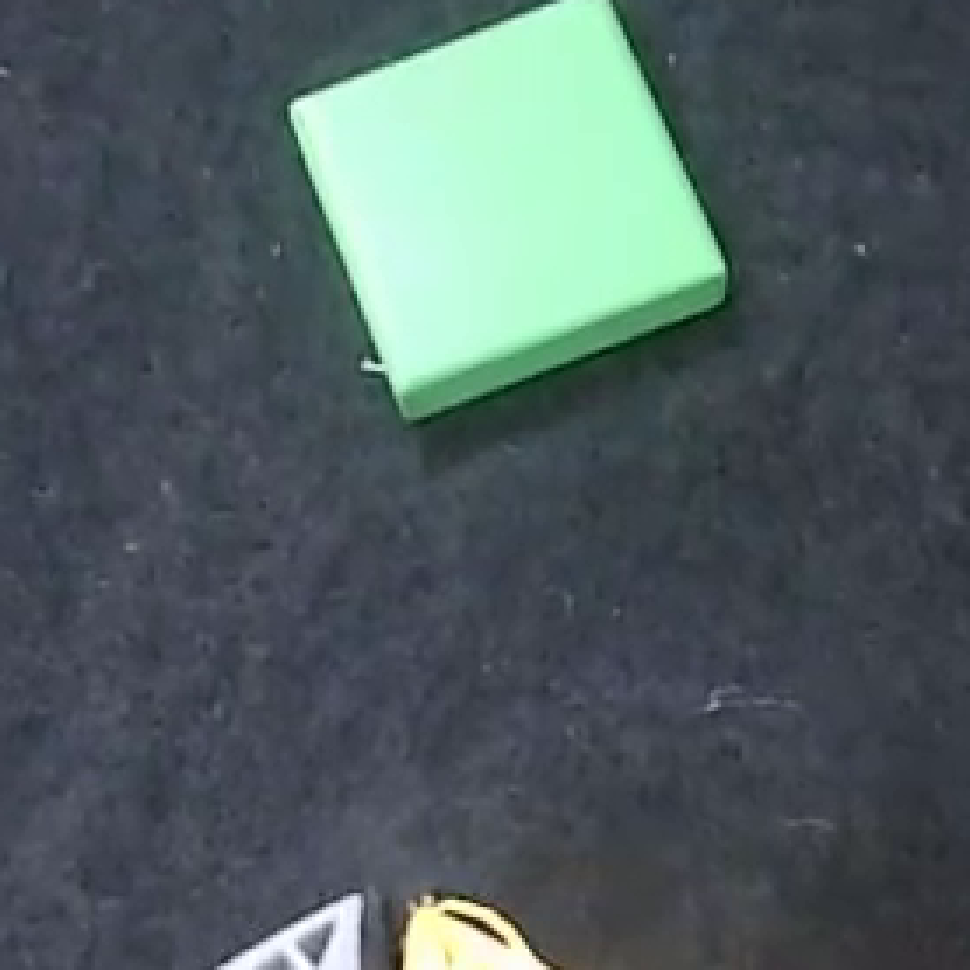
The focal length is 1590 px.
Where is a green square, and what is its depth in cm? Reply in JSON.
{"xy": [513, 201], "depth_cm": 15.8}
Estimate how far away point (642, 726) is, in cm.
15.4
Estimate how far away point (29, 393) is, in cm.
16.6
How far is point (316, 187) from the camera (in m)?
0.17
